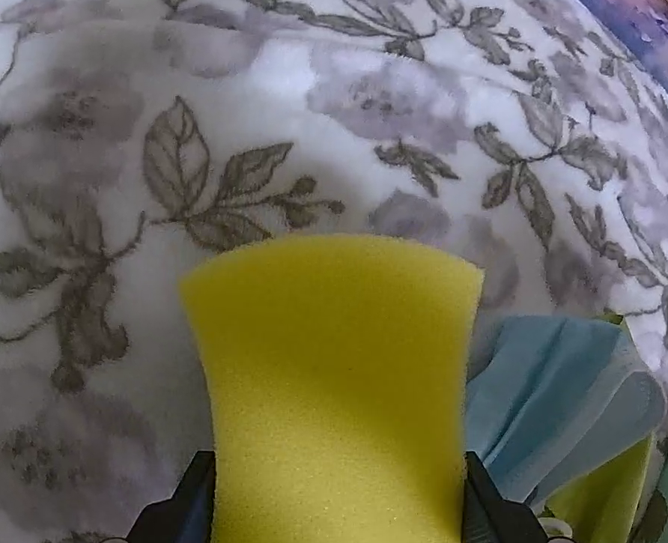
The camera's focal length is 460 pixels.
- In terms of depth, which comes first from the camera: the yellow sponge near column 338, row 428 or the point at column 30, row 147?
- The yellow sponge near column 338, row 428.
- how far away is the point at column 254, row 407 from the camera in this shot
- 9.5cm.
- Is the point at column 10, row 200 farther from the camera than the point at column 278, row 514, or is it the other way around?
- The point at column 10, row 200.
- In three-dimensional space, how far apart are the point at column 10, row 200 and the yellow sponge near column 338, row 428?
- 14.5cm.
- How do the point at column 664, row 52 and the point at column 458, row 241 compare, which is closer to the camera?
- The point at column 458, row 241.
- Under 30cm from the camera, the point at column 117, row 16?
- Yes.
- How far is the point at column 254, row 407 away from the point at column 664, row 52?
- 40.9cm.
